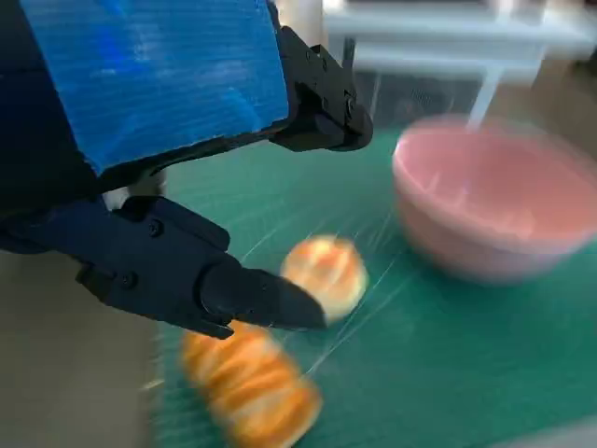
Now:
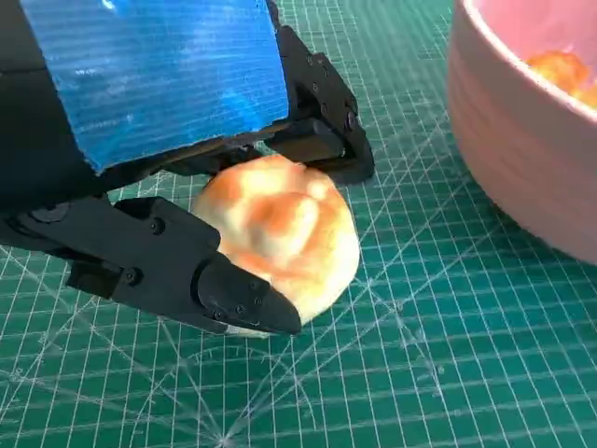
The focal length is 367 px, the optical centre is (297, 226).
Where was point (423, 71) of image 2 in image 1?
[372, 188]
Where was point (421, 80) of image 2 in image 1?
[372, 194]
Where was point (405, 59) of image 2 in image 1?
[361, 181]
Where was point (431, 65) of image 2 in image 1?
[376, 184]
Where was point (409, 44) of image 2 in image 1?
[362, 172]
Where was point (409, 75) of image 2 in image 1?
[365, 191]
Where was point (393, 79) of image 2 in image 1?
[356, 194]
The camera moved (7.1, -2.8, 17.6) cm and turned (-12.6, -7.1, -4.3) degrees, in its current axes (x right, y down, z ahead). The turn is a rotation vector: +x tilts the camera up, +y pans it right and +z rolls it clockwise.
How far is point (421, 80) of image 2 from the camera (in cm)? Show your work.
Same point in image 1: (372, 194)
Lens distortion: small
Without the rotation = (372, 194) rotated by (12.6, 7.1, 4.3) degrees = (431, 115)
Parallax in y = 115 - 80 = 35 px
Pixels from centre = 115 - 226 = -111 px
Depth = (focal length * move down - pixels from centre * move ahead) / parallax = (367 * (-2.8) - (-111) * 17.6) / 35 = (-1027.6 - (-1953.6)) / 35 = 926 / 35 = 26.5 cm
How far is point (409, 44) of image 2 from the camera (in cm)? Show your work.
Same point in image 1: (362, 172)
Lens distortion: small
Without the rotation = (362, 172) rotated by (12.6, 7.1, 4.3) degrees = (423, 90)
Parallax in y = 90 - 44 = 46 px
Pixels from centre = 90 - 226 = -136 px
Depth = (focal length * move down - pixels from centre * move ahead) / parallax = (367 * (-2.8) - (-136) * 17.6) / 46 = (-1027.6 - (-2393.6)) / 46 = 1366 / 46 = 29.7 cm
